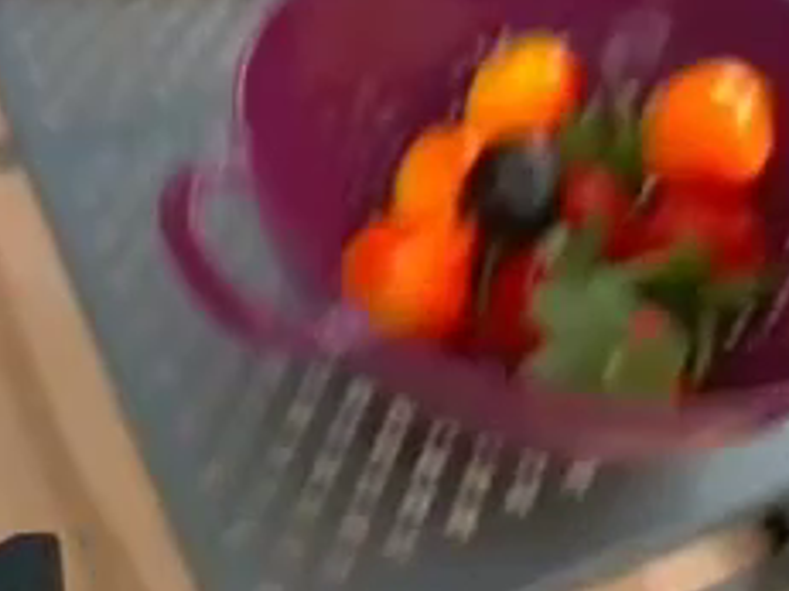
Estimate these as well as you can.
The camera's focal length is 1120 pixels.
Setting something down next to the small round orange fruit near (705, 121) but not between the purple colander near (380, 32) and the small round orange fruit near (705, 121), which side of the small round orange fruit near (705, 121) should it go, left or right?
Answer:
right
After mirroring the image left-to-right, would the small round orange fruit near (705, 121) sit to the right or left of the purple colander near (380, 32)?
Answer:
left
